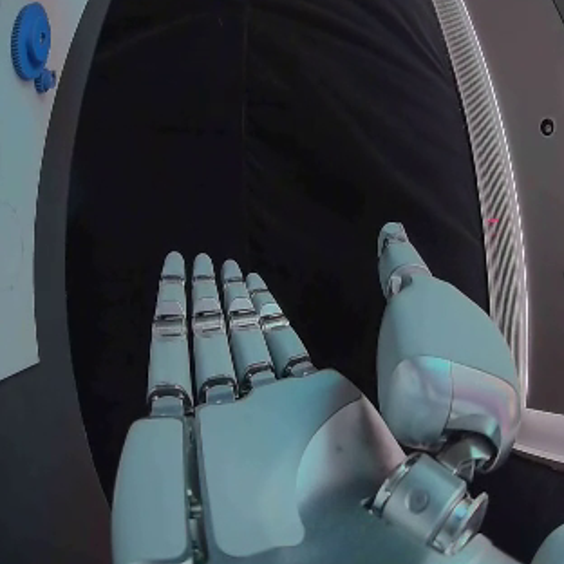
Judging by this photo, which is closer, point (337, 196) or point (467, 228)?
point (337, 196)

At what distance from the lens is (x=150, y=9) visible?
0.571 meters

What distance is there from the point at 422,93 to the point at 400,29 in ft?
1.169

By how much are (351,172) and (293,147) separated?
225 mm

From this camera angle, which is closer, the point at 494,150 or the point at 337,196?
the point at 337,196

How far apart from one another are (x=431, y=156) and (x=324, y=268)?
2.445ft

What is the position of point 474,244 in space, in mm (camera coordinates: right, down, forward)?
(1024, -126, 1041)

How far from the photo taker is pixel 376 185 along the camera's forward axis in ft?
2.748

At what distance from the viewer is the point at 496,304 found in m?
1.037

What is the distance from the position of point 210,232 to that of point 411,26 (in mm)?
1507

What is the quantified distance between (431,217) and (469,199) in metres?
0.392

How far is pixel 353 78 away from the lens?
822 millimetres

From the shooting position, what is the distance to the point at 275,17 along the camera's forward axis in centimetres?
71.9

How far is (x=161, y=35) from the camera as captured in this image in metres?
0.590

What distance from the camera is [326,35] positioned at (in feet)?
2.584

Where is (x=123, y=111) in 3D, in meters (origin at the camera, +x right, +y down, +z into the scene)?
(-0.478, -0.369, 0.563)

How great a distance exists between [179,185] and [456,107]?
60.71 inches

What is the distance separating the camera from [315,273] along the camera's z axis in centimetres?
74.9

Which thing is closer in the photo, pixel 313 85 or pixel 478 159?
pixel 313 85

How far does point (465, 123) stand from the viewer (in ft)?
3.565

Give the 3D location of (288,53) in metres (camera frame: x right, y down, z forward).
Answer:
(0.003, -0.664, 0.733)
